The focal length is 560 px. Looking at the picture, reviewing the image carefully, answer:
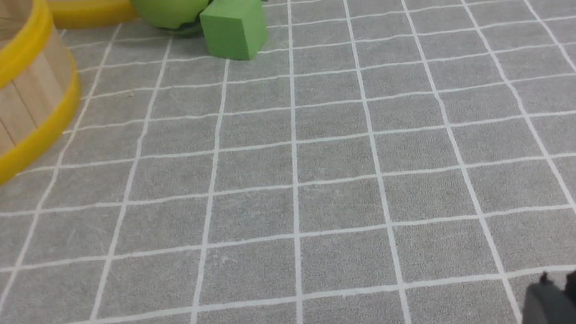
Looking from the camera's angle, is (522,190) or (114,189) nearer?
(522,190)

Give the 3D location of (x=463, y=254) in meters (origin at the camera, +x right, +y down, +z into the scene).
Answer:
(0.085, 0.045, 0.268)

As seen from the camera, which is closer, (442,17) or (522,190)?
(522,190)

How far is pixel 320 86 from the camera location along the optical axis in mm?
396

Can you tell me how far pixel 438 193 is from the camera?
0.302m

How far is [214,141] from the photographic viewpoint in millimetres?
363

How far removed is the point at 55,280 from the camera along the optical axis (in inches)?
11.54

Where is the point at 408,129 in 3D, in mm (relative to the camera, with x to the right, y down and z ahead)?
(74, -20, 347)

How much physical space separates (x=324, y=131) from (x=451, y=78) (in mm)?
100

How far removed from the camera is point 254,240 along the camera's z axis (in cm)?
29.4

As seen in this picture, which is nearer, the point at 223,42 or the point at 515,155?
the point at 515,155

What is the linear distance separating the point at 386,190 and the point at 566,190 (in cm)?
9.6

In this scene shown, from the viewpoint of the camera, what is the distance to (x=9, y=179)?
14.17 inches

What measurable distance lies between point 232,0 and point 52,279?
24.1 cm

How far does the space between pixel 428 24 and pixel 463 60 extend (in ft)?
0.193

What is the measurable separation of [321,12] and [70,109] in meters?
0.213

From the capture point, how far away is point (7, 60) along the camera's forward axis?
34.5cm

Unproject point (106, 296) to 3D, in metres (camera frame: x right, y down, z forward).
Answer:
(-0.087, 0.065, 0.280)

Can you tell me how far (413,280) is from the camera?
0.260 metres

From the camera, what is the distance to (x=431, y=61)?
1.326 feet

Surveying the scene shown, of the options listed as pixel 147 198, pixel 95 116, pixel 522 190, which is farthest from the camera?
pixel 95 116

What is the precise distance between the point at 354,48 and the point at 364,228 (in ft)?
0.609

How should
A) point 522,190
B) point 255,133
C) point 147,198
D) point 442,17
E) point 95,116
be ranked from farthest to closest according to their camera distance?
point 442,17, point 95,116, point 255,133, point 147,198, point 522,190
